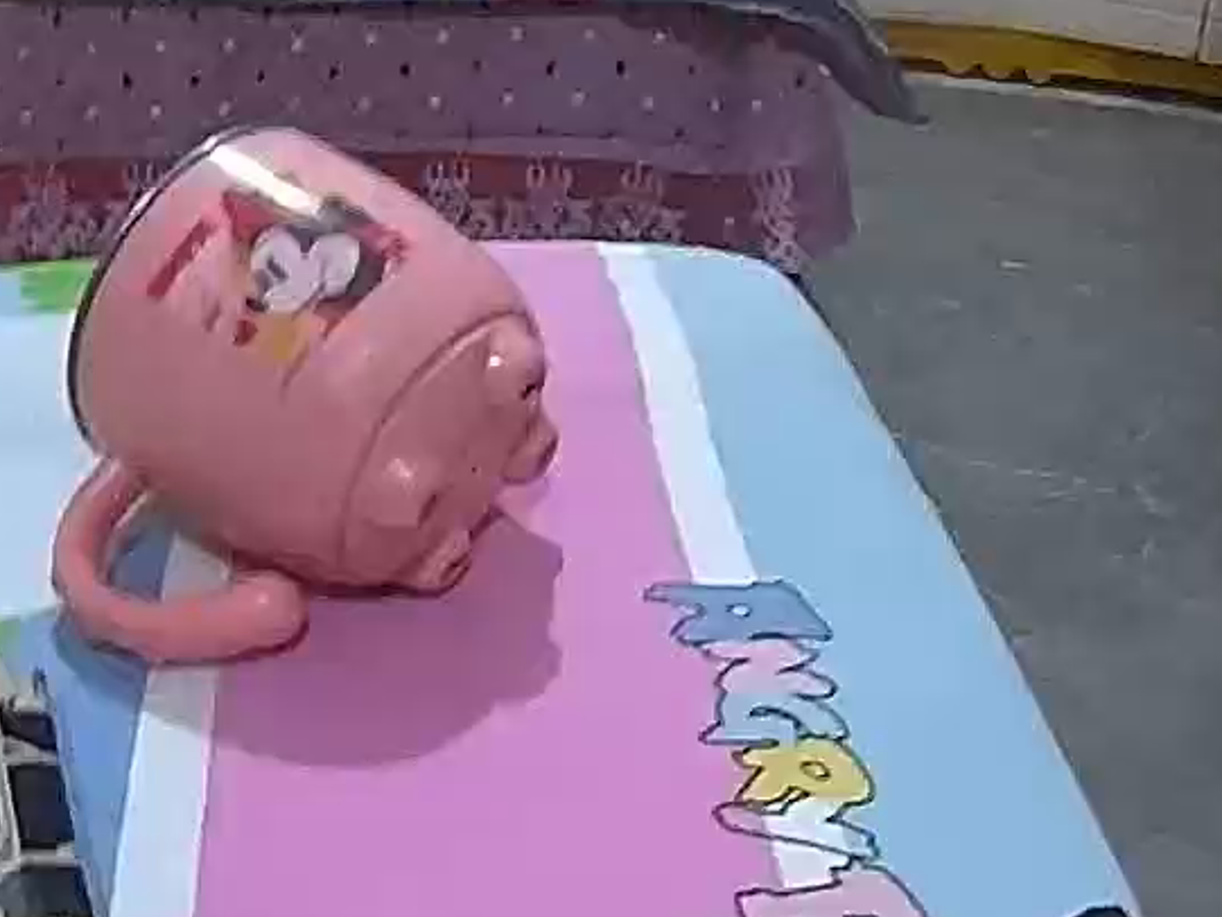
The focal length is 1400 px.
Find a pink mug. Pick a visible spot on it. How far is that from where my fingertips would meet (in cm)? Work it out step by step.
Where the fingertips would meet: at (470, 897), depth: about 12.9 cm
Pink mug: at (297, 362), depth: about 23.7 cm
Ahead = object depth - fingertip depth = 23.7 - 12.9 = 10.8 cm
Right of the fingertips: about -2.9 cm
Down from the fingertips: about -6.2 cm
Straight-line distance = sqrt(ahead^2 + right^2 + down^2) = sqrt(10.8^2 + (-2.9)^2 + (-6.2)^2) = 12.8 cm
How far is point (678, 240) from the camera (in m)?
1.016
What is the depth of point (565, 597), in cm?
26.8
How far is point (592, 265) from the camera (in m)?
0.385
